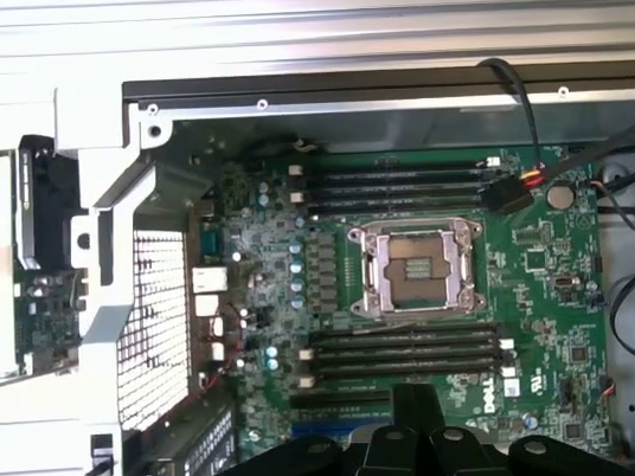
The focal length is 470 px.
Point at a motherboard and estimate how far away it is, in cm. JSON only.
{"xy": [374, 275], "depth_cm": 35.6}
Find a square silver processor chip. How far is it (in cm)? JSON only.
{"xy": [417, 258], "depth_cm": 35.9}
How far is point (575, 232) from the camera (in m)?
0.361
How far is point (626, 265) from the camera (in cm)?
36.3
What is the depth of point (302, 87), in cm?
21.2
